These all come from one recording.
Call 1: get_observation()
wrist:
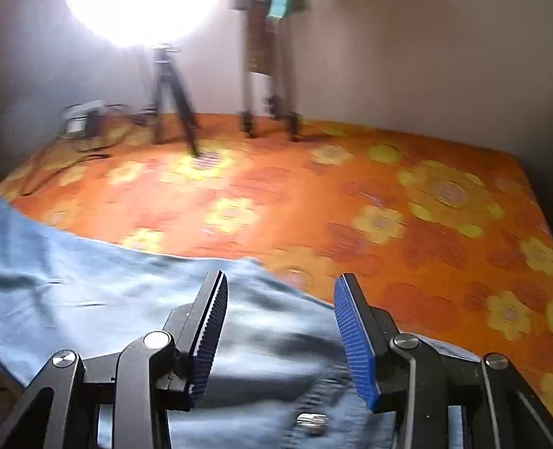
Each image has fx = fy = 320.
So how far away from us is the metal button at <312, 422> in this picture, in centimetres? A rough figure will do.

21

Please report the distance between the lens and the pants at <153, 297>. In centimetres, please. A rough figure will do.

34

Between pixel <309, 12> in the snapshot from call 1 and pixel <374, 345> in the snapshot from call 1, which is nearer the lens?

pixel <374, 345> in the snapshot from call 1

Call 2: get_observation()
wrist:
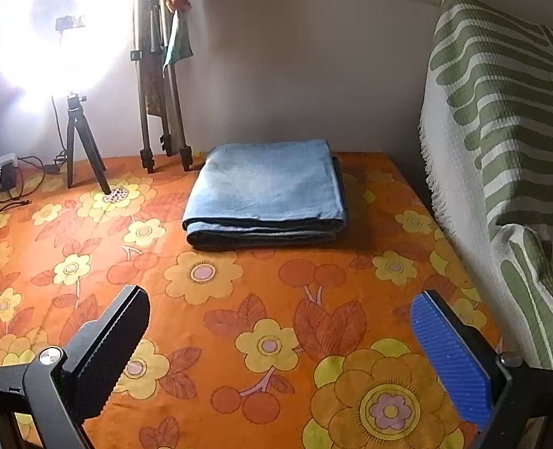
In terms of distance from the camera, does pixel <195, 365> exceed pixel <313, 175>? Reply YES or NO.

NO

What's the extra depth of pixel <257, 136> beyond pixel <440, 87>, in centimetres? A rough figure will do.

18

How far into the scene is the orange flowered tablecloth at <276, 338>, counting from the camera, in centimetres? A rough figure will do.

33

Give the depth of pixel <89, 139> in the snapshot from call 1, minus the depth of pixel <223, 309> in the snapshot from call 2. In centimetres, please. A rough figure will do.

32

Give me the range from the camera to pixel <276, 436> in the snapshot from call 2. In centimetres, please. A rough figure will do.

24

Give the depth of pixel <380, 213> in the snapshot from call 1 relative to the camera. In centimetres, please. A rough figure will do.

41

